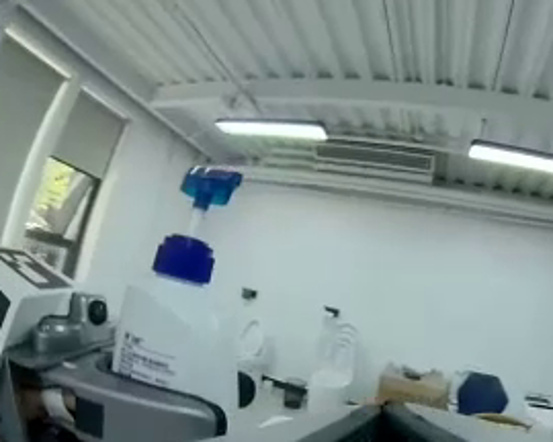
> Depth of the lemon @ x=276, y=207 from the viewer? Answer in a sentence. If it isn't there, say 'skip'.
skip
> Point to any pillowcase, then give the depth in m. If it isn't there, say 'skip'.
skip
> Please tell me the depth of the bottle @ x=171, y=316 as seen from the camera. Answer in a sentence. If it isn't there, say 'skip'.
That's 0.17 m.
> How far from the camera would you say point x=232, y=105 is? Tell me briefly.
Maybe 3.03 m.
